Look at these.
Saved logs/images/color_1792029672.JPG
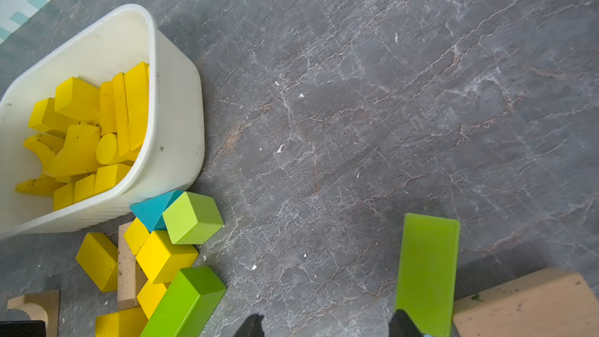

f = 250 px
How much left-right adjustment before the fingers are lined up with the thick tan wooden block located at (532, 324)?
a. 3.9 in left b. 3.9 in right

b

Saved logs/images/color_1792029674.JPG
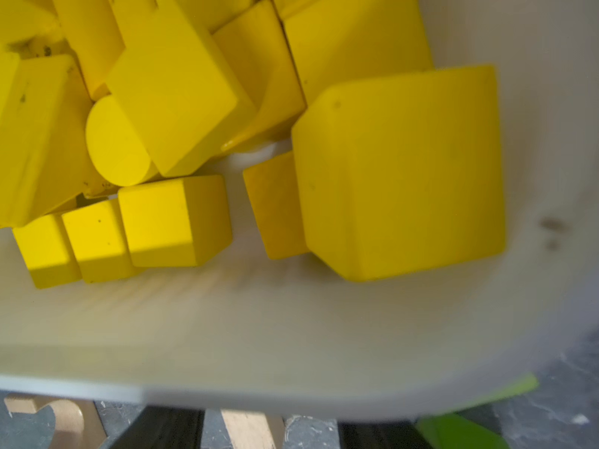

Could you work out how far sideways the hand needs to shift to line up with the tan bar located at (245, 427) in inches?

0.5 in left

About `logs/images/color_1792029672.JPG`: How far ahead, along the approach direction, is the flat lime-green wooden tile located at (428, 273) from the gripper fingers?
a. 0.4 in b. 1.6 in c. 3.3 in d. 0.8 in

b

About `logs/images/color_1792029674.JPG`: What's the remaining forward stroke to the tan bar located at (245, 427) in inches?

0.2 in

